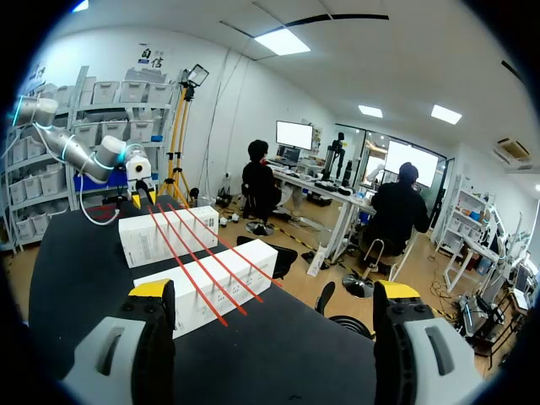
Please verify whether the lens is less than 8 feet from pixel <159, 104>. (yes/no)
yes
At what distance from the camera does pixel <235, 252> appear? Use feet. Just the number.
1.1
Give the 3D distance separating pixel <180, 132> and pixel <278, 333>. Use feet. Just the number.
8.5
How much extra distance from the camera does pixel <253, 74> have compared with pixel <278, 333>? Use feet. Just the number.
7.5
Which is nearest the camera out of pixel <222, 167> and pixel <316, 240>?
pixel <316, 240>
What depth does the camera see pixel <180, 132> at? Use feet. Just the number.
6.8
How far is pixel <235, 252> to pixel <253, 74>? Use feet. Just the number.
11.0
